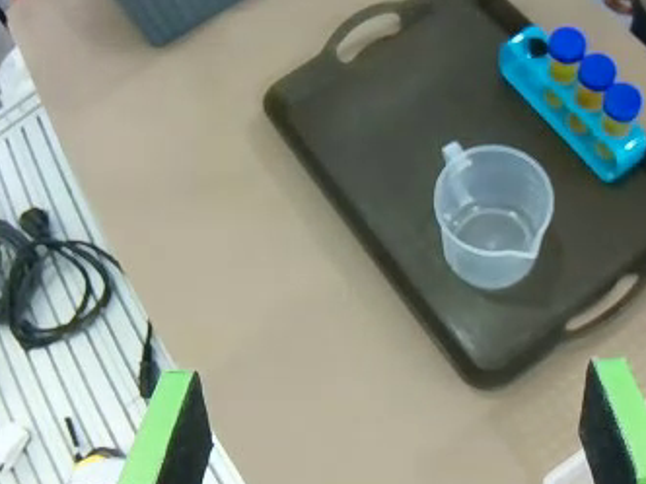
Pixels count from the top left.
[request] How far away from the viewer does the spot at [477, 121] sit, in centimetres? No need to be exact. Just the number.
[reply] 70
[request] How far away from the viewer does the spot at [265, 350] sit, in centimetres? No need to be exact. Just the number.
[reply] 66
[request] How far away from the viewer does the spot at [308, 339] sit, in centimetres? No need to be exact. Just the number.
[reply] 66
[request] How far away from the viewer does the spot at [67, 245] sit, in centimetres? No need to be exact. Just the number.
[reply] 89
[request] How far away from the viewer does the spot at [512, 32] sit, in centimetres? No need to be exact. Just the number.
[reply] 73
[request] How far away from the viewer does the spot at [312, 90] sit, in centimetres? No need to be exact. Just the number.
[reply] 76
